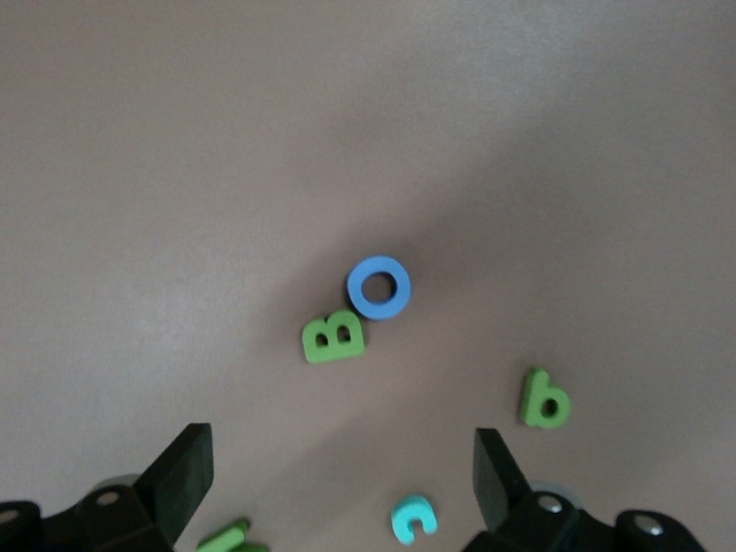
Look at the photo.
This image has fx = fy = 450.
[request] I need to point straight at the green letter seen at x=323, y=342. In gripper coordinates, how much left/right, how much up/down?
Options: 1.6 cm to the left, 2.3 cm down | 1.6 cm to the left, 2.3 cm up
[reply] 1.6 cm to the left, 2.3 cm up
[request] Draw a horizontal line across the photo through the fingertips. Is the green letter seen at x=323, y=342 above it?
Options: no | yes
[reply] yes
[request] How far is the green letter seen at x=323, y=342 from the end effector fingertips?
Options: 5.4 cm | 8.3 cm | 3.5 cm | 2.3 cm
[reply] 8.3 cm
